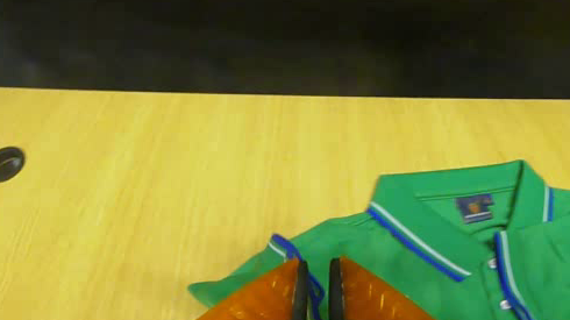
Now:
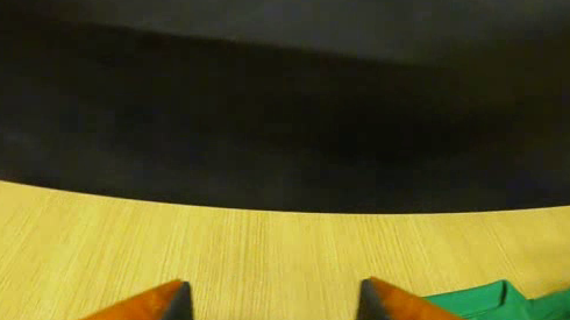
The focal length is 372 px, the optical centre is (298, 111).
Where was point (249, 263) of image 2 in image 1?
[287, 140]
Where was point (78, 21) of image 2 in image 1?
out of view
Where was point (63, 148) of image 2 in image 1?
[118, 57]
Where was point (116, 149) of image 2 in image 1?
[167, 51]
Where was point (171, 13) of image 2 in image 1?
out of view
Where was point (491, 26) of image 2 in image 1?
out of view
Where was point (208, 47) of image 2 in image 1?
out of view
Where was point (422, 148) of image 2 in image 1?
[442, 38]
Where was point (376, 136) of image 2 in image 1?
[397, 25]
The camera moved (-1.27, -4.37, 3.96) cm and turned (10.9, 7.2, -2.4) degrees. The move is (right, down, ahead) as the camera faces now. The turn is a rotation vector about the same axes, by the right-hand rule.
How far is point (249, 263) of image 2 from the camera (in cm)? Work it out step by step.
Match in image 1: (287, 140)
Lens distortion: too large to triangulate
Depth ≈ 25.2 cm
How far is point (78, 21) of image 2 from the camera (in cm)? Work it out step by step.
Match in image 1: out of view, so can't triangulate
Depth ≈ 21.6 cm
